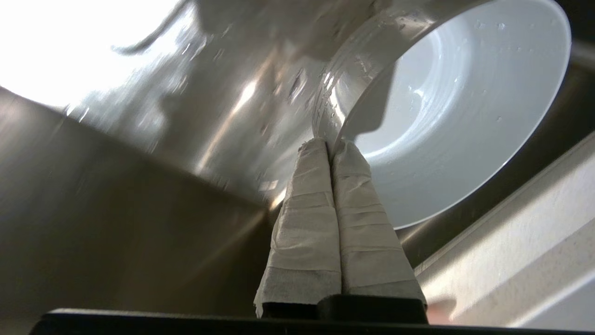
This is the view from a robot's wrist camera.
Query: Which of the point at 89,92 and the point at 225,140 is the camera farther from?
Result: the point at 225,140
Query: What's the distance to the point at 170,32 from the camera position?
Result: approx. 28.7 centimetres
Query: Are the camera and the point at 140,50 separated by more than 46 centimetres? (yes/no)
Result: no
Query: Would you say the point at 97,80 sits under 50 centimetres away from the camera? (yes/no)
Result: yes
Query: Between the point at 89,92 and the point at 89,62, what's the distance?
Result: approx. 3.0 centimetres
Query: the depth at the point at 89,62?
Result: approx. 27.7 centimetres
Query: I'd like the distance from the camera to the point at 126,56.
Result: approx. 28.5 centimetres
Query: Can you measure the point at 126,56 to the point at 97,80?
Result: approx. 3.7 centimetres
